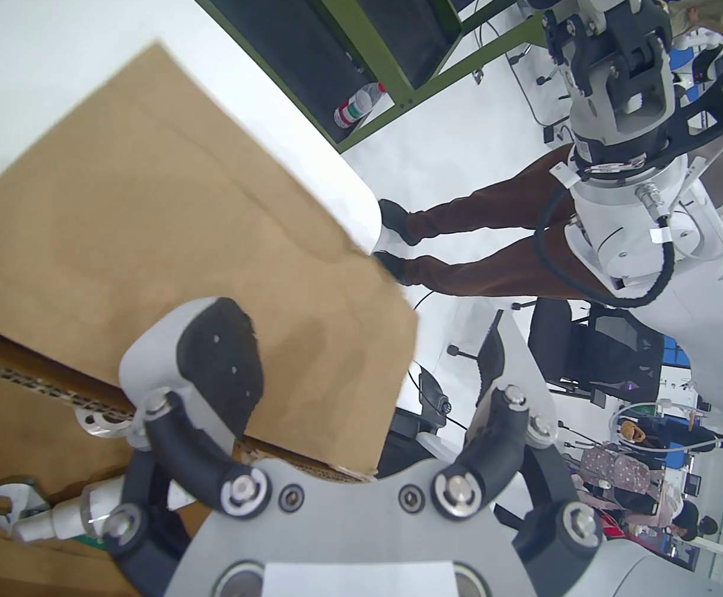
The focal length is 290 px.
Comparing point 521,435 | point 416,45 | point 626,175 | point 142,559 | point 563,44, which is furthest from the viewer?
point 416,45

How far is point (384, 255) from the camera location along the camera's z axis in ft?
3.712

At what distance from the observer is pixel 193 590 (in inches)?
1.71

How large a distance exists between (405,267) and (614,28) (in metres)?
1.031

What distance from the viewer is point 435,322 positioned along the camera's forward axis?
1447 mm

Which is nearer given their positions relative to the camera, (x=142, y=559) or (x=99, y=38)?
(x=142, y=559)

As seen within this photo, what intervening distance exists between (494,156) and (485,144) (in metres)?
0.110

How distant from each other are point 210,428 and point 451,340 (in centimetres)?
154.5

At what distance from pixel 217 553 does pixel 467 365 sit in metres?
1.683

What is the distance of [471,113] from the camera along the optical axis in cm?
155.2

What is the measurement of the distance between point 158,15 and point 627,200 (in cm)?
41.8

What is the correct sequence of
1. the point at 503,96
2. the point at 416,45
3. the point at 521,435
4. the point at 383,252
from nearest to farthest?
the point at 521,435
the point at 416,45
the point at 383,252
the point at 503,96

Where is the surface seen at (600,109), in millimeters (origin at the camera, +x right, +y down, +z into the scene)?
(142, -112, 159)

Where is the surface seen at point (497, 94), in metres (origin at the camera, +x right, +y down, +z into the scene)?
(0.845, -1.266, 1.716)

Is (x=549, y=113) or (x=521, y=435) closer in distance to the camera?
(x=521, y=435)

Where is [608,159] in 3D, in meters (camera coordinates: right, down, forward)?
(0.166, -0.093, 0.183)

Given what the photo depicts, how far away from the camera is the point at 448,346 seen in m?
1.496

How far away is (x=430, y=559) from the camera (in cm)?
4.7

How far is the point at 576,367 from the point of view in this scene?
144.3cm

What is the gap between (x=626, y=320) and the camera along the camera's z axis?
4.574ft

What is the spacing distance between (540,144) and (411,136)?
1.380 metres

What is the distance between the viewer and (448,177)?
4.646 ft
